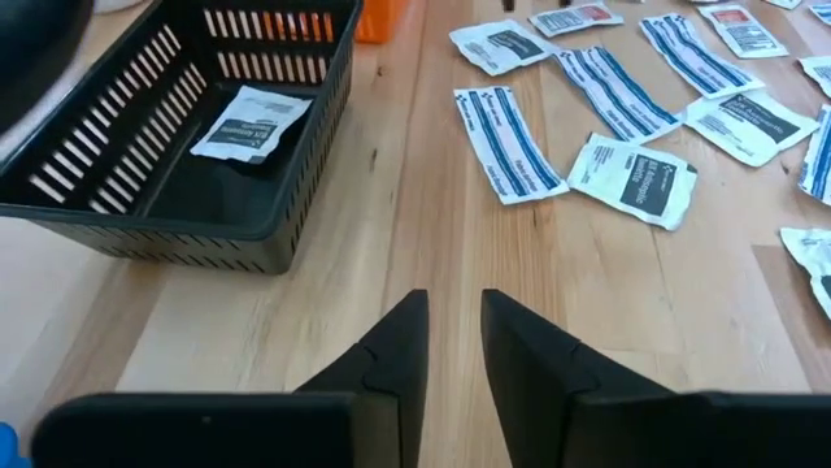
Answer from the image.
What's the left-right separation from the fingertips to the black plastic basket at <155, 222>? Left by 3.8 in.
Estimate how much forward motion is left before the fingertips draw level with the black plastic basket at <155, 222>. 1.3 in.
